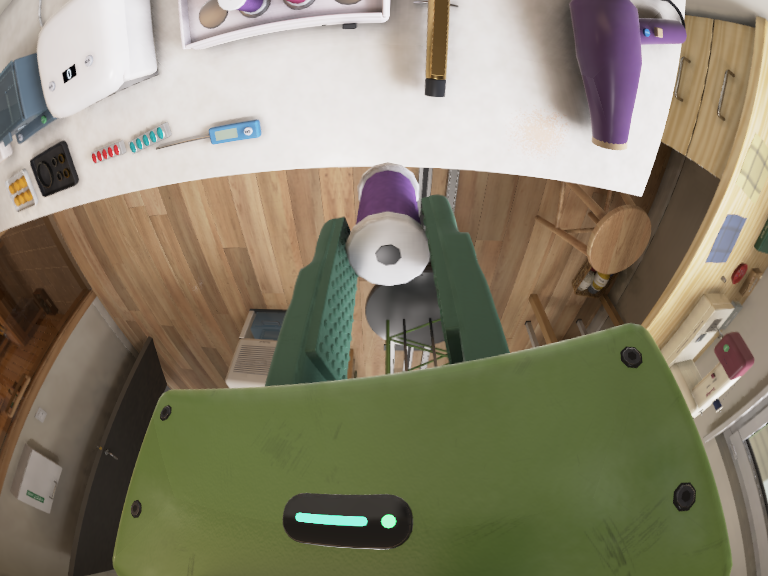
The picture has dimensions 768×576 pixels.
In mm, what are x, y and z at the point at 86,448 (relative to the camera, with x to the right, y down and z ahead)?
(-2299, 1240, 1362)

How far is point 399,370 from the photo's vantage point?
7.117ft

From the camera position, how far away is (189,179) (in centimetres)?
41.1

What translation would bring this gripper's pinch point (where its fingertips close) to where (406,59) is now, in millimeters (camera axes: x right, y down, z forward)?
(25, -246, 167)

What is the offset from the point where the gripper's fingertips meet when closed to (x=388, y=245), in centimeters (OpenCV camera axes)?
(-0.1, 1.9, -2.9)

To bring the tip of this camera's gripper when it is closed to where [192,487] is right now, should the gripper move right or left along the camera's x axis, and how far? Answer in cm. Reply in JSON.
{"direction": "left", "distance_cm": 3.7}

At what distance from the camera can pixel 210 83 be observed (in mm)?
313

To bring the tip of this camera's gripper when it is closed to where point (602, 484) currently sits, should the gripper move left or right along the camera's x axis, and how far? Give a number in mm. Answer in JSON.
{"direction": "right", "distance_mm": 26}

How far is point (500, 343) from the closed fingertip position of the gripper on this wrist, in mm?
95

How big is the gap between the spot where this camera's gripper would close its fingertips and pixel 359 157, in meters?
0.30

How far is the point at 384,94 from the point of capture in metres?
0.34

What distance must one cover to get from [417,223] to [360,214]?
0.03 m

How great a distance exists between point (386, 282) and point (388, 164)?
63 millimetres

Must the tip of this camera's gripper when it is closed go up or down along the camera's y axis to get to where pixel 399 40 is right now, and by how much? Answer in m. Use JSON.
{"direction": "up", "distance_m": 0.265}

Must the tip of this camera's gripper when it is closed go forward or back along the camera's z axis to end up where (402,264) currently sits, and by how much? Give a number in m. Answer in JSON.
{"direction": "back", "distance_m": 0.022}

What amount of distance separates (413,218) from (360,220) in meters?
0.02

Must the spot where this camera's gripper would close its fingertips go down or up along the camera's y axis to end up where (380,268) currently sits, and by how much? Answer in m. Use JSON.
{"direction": "down", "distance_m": 0.027}

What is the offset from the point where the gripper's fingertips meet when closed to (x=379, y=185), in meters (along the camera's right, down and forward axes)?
(-0.004, -0.012, -0.008)

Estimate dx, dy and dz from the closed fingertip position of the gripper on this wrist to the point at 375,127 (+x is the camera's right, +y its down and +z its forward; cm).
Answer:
(-1.3, -17.8, 23.0)

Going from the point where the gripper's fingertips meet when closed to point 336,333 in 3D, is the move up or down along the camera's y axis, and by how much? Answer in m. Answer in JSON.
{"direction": "down", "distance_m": 0.049}
